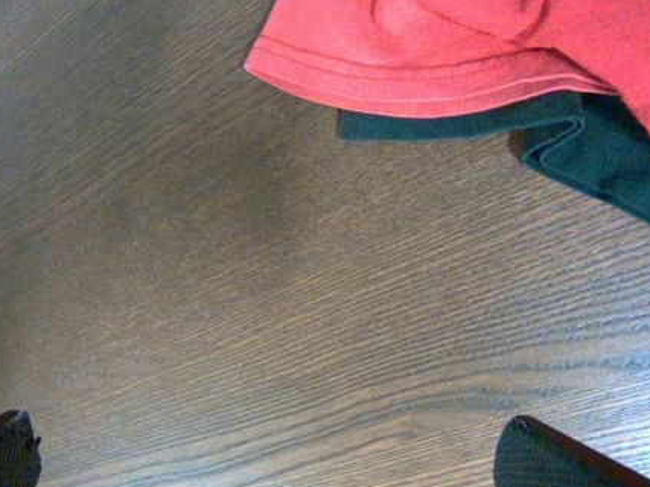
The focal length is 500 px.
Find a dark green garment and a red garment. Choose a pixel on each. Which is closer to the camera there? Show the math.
Dark green garment: pixel (594, 151), depth ≈ 18.7 cm
Red garment: pixel (356, 49), depth ≈ 21.6 cm
Depths: 18.7 < 21.6
Answer: dark green garment
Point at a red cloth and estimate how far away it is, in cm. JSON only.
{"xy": [420, 52], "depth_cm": 20.8}
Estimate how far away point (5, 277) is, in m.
0.311
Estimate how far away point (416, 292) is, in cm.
21.8
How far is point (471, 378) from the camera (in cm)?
21.1
